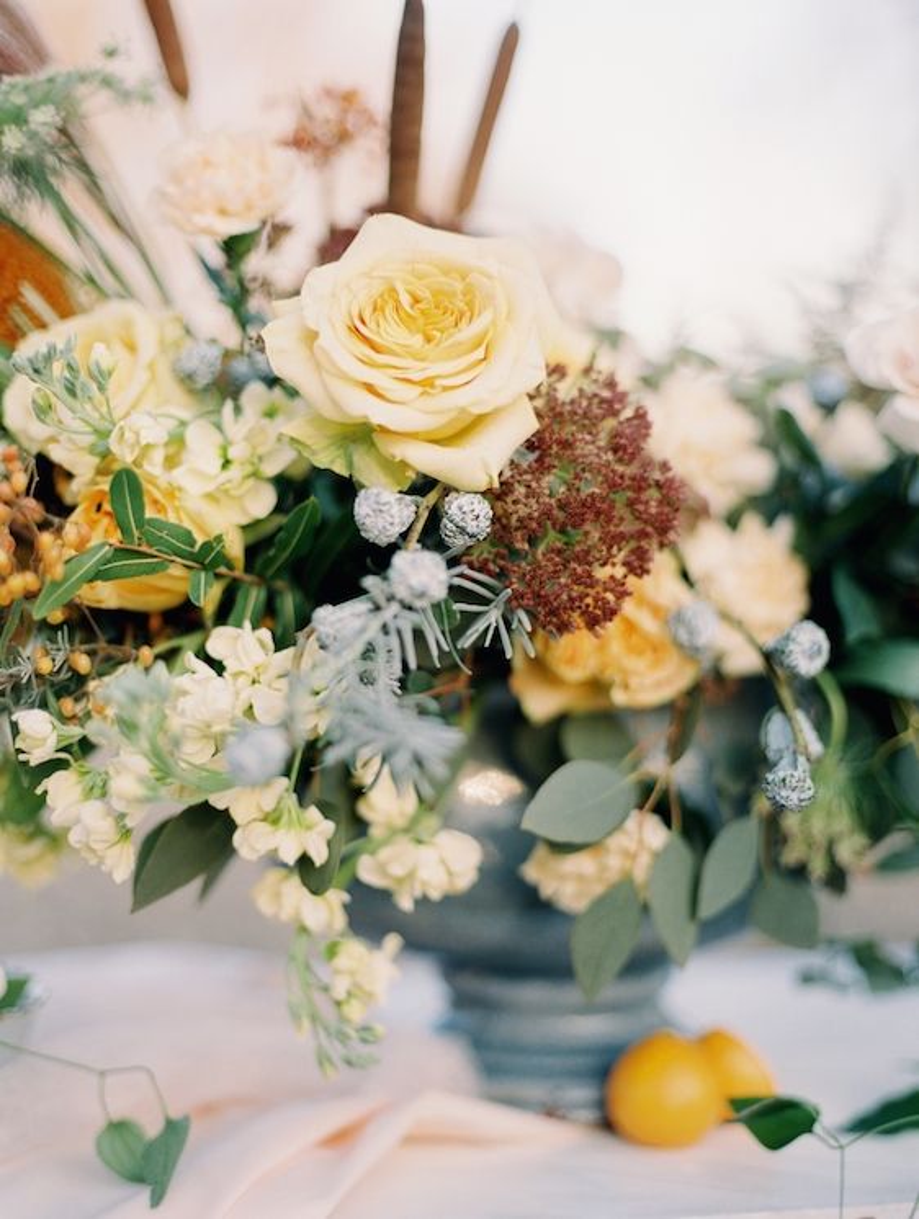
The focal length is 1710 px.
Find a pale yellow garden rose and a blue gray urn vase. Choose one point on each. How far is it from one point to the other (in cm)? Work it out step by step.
Pale yellow garden rose: at (421, 357), depth ≈ 59.8 cm
Blue gray urn vase: at (519, 950), depth ≈ 75.4 cm
Gap in the image plane ≈ 24.3 cm
Depth gap = 75.4 - 59.8 = 15.6 cm
Distance = √(gap in the image plane² + depth gap²) = √(24.3² + 15.6²) = 28.9 cm
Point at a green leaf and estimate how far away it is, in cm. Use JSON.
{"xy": [674, 897], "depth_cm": 70.9}
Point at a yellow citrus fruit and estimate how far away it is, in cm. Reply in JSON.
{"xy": [663, 1092], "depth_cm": 72.0}
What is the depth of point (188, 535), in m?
0.620
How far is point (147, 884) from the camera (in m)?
0.655
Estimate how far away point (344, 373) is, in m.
0.592
